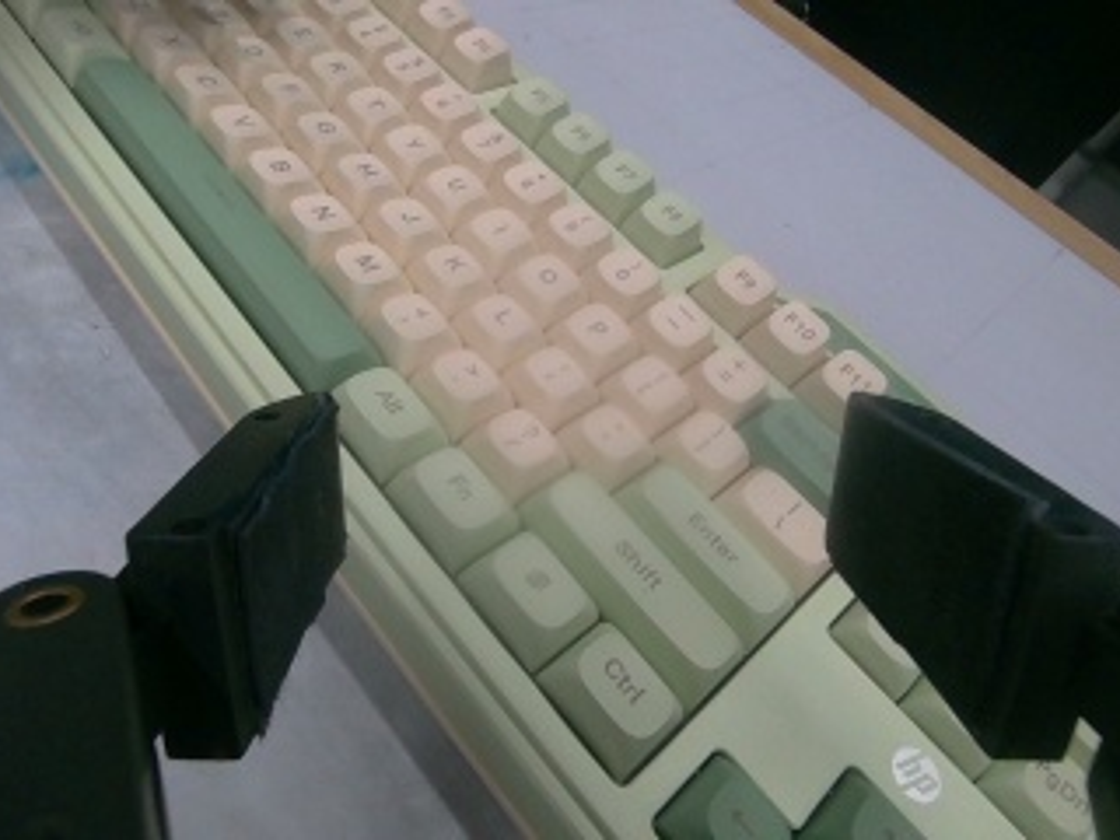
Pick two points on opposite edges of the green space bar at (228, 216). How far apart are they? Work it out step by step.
Real size ≈ 1.6 cm
Edge pixels: (195, 244), (249, 200)
Size in the image = √((249 − 195)² + (244 − 200)²) = 70 px
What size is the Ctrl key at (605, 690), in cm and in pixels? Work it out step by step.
Real size ≈ 2.2 cm
Edge pixels: (573, 649), (654, 751)
Size in the image = √((654 − 573)² + (751 − 649)²) = 130 px
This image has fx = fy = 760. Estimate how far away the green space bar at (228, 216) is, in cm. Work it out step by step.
Distance = focal length × real size / size in the image = 760 × 1.6 / 70 = 17.4 cm
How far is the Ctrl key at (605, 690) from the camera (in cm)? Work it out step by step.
Distance = focal length × real size / size in the image = 760 × 2.2 / 130 = 12.9 cm
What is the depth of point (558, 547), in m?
0.151
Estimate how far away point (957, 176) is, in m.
0.375
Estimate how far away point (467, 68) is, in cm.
23.6
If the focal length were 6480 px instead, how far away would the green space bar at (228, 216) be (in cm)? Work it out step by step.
Distance = focal length × real size / size in the image = 6480 × 1.6 / 70 = 148.1 cm
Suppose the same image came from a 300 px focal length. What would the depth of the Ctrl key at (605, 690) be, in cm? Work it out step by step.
Distance = focal length × real size / size in the image = 300 × 2.2 / 130 = 5.1 cm
